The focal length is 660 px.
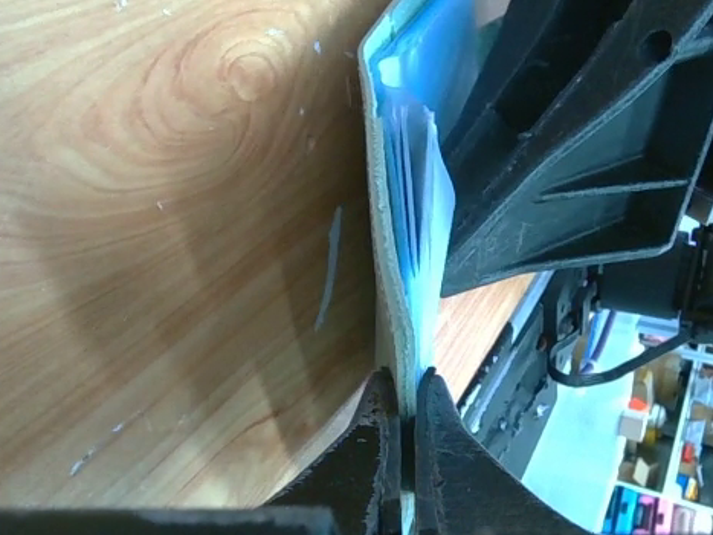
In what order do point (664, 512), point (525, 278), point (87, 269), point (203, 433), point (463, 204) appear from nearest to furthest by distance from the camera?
point (87, 269), point (203, 433), point (463, 204), point (525, 278), point (664, 512)

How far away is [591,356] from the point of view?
20.12 inches

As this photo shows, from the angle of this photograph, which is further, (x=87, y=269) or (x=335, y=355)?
(x=335, y=355)

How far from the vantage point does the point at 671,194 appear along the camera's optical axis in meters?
0.188

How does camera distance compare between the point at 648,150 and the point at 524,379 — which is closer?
the point at 648,150

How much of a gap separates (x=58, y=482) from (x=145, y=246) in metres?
0.044

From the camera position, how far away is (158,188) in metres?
0.128

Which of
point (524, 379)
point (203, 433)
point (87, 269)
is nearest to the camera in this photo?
point (87, 269)

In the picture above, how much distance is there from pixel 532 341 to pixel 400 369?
27.5cm

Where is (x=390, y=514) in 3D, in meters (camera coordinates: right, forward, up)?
(0.004, 0.073, -0.028)

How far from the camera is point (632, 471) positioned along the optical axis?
4345 millimetres

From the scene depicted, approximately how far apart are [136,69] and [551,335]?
12.77 inches

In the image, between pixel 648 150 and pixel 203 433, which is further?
pixel 648 150

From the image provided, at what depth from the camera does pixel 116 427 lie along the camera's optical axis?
12.7cm

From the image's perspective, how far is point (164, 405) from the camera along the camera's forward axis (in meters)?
0.137

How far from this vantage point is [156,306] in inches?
5.18

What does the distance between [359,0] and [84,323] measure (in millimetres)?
108

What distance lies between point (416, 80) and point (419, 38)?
0.011 m

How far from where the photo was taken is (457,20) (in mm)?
203

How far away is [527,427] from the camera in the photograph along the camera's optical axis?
15.22 inches

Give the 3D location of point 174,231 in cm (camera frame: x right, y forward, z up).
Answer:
(-3.5, 13.3, 0.7)

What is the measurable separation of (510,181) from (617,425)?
2.395 ft

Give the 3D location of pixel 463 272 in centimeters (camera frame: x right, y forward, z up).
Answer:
(2.9, 17.5, -0.2)
